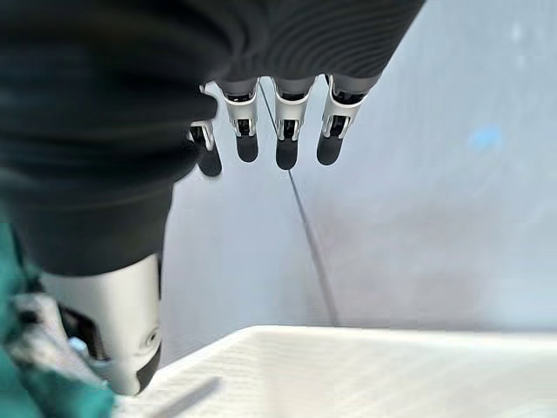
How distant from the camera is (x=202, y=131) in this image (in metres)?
0.175

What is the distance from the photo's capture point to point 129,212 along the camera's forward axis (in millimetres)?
54

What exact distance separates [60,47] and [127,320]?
5.8cm

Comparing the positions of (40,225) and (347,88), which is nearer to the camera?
(40,225)

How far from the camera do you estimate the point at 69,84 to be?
40 mm

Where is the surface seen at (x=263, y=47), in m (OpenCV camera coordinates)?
(-0.001, -0.043, 0.068)

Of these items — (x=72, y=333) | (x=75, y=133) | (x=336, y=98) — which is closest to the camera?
(x=75, y=133)

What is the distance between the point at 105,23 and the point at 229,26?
2.1cm

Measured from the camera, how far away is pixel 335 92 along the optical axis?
146mm

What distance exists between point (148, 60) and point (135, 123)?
10 mm

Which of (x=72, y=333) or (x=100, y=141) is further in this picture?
(x=72, y=333)

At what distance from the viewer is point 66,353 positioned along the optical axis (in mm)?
161

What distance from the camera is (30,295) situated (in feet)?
0.555

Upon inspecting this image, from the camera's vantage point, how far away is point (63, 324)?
0.069m

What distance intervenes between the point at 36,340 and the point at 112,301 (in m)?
0.147

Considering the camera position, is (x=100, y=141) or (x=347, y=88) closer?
(x=100, y=141)

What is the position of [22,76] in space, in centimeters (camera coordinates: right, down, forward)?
(-3.3, -2.0, 3.7)

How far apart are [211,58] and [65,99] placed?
29mm

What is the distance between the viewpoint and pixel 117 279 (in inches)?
2.42

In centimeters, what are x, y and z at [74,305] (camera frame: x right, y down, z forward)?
(-4.4, 1.9, 6.3)

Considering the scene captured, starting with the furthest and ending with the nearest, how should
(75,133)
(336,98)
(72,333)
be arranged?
(336,98) → (72,333) → (75,133)

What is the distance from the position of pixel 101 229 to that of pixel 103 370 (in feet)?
0.189

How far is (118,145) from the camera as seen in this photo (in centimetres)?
4.8
